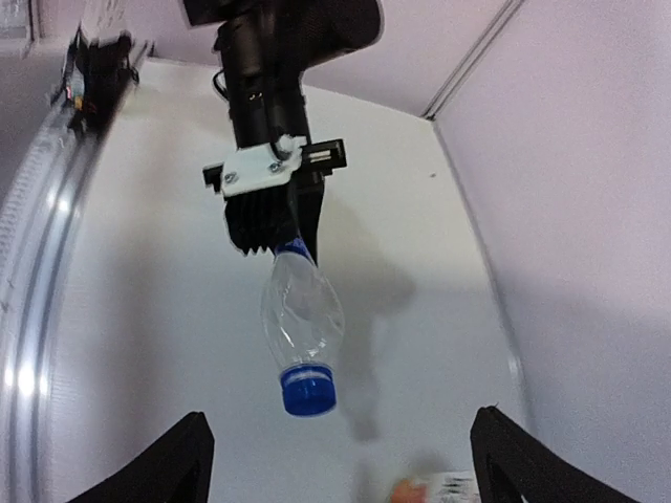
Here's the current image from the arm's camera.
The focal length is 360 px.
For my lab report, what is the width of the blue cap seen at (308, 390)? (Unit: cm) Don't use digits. three centimetres
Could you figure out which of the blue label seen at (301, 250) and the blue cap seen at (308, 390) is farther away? the blue label
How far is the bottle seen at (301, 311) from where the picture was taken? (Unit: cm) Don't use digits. twenty-one centimetres
